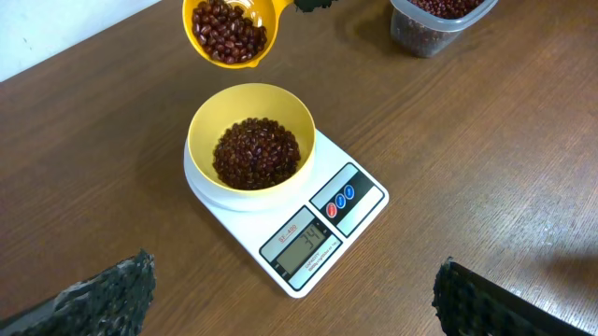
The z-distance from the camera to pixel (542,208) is 351mm.
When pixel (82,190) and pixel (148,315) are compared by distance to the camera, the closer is pixel (148,315).
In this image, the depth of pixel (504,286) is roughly 312mm.
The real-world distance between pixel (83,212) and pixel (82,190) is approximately 27mm.
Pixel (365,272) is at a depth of 314mm.
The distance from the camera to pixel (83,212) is 334mm.
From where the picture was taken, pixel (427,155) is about 378mm away.
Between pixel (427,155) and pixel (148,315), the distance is 355mm.
